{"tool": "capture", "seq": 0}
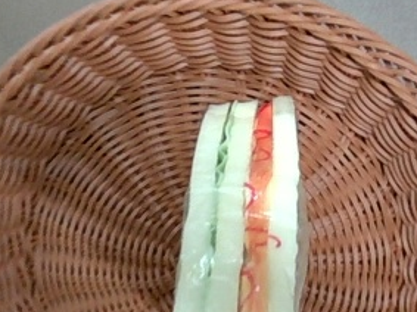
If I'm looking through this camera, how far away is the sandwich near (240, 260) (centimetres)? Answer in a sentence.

From the lens, the sandwich near (240, 260) is about 23.4 centimetres away.

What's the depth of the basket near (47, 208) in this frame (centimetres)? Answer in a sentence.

Seen from the camera, the basket near (47, 208) lies at a depth of 33.6 centimetres.

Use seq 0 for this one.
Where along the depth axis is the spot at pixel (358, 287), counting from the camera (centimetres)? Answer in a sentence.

The estimated depth of the spot at pixel (358, 287) from the camera is 31.4 centimetres.

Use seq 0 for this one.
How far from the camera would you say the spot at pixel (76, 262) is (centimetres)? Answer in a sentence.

The spot at pixel (76, 262) has a depth from the camera of 33.3 centimetres.

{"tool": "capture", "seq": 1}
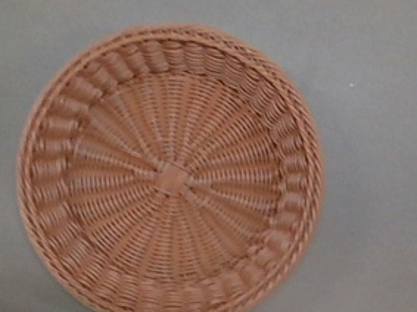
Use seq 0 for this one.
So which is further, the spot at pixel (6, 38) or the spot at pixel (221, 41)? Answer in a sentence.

Of the spot at pixel (6, 38) and the spot at pixel (221, 41), the more distant from the viewpoint is the spot at pixel (6, 38).

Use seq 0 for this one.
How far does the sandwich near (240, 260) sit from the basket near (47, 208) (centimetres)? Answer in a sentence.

The distance from the basket near (47, 208) to the sandwich near (240, 260) is 14.8 centimetres.

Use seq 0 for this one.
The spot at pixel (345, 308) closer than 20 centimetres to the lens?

no

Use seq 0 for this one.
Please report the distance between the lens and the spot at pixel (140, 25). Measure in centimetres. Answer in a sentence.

The scene depth at the spot at pixel (140, 25) is 28.6 centimetres.

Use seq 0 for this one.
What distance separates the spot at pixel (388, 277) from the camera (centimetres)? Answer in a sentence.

The spot at pixel (388, 277) appears at a camera distance of 31.5 centimetres.

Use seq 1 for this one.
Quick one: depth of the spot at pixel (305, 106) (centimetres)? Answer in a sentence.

The estimated depth of the spot at pixel (305, 106) from the camera is 55.0 centimetres.

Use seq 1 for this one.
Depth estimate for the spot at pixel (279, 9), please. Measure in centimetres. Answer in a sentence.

Along the camera's viewing axis, the spot at pixel (279, 9) is 60.8 centimetres out.

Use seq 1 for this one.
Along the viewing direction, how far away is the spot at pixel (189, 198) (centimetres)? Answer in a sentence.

The spot at pixel (189, 198) is at a depth of 59.0 centimetres.

